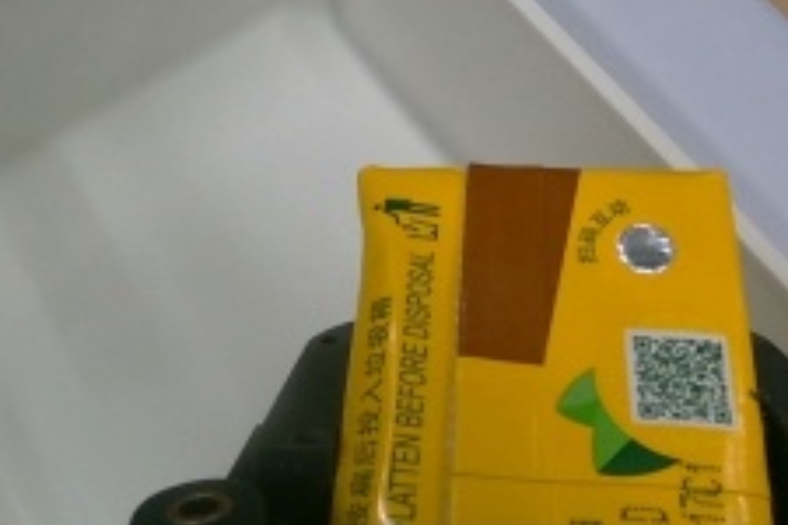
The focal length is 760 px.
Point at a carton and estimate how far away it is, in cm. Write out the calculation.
Position in the image: (562, 463)
Edge pixels: (337, 470), (765, 470)
Size in the image = 765 − 337 = 428 px
Physical size ≈ 4.3 cm
Depth = focal length × physical size ÷ size in the image = 760 × 4.3 ÷ 428 = 7.6 cm
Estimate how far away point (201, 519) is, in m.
0.070
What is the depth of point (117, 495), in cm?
22.9
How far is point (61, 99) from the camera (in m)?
0.260
